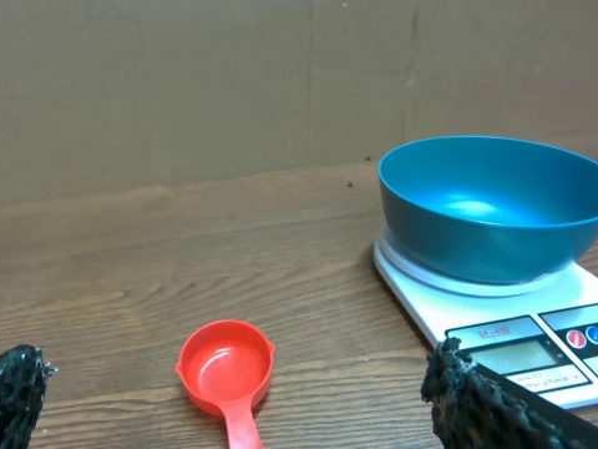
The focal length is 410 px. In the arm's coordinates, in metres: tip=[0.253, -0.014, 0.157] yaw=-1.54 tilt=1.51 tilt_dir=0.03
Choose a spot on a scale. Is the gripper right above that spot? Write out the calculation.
Scale: pixel (548, 329)
Going straight down, the gripper lands: below the picture
Error right in the picture ≈ 0.206 m
Error up in the picture ≈ 0.143 m
Picture right, in the arm's axes = (cos(yaw), sin(yaw)) = (cos(-1.54), sin(-1.54)) = (0.031, -1.000)
Picture up, in the arm's axes = (-sin(yaw), cos(yaw)) = (1.000, 0.031)
Move = error right * picture right + error up * picture up = 0.206 * (0.031, -1.000) + 0.143 * (1.000, 0.031) = (0.149, -0.202) m
Goal = tip + move = (0.253, -0.014) + (0.149, -0.202) = (0.402, -0.216) m
Length of the move = sqrt(0.149^2 + (-0.202)^2) = 0.251 m
Lined up (within 0.02 m)? 0.251 >= 0.02, so no
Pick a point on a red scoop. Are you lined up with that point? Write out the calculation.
Red scoop: pixel (224, 366)
Going straight down, the gripper lands: below the picture
Error right in the picture ≈ -0.024 m
Error up in the picture ≈ 0.141 m
Picture right, in the arm's axes = (cos(yaw), sin(yaw)) = (cos(-1.54), sin(-1.54)) = (0.031, -1.000)
Picture up, in the arm's axes = (-sin(yaw), cos(yaw)) = (1.000, 0.031)
Move = error right * picture right + error up * picture up = -0.024 * (0.031, -1.000) + 0.141 * (1.000, 0.031) = (0.140, 0.028) m
Goal = tip + move = (0.253, -0.014) + (0.140, 0.028) = (0.393, 0.014) m
Length of the move = sqrt(0.140^2 + 0.028^2) = 0.143 m
Lined up (within 0.02 m)? 0.143 >= 0.02, so no
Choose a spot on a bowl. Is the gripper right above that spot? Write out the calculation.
Bowl: pixel (502, 205)
Going straight down, the gripper lands: below the picture
Error right in the picture ≈ 0.236 m
Error up in the picture ≈ 0.270 m
Picture right, in the arm's axes = (cos(yaw), sin(yaw)) = (cos(-1.54), sin(-1.54)) = (0.031, -1.000)
Picture up, in the arm's axes = (-sin(yaw), cos(yaw)) = (1.000, 0.031)
Move = error right * picture right + error up * picture up = 0.236 * (0.031, -1.000) + 0.270 * (1.000, 0.031) = (0.277, -0.228) m
Goal = tip + move = (0.253, -0.014) + (0.277, -0.228) = (0.530, -0.242) m
Length of the move = sqrt(0.277^2 + (-0.228)^2) = 0.359 m
Lined up (within 0.02 m)? 0.359 >= 0.02, so no
